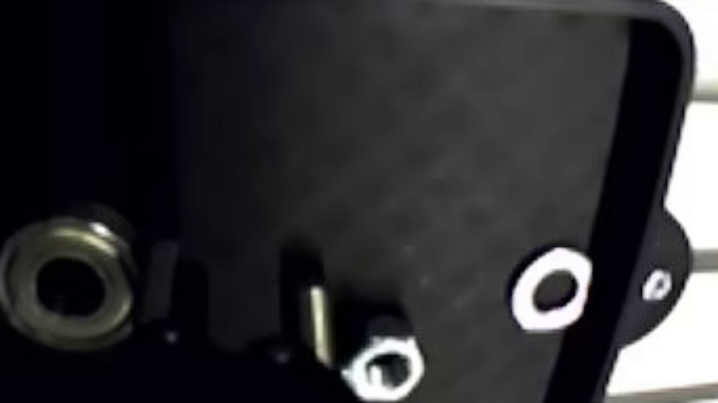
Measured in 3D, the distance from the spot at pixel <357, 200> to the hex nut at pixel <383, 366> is 4.2 cm.
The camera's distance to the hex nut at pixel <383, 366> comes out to 19.3 cm.
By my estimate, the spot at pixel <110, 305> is 17.0 cm from the camera.
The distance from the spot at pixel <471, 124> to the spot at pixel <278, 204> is 4.6 cm.
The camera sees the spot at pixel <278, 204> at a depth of 17.8 cm.
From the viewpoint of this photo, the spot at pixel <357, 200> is 18.1 cm away.
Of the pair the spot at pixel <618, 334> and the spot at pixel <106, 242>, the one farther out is the spot at pixel <618, 334>.
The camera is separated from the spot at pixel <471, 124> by 17.7 cm.
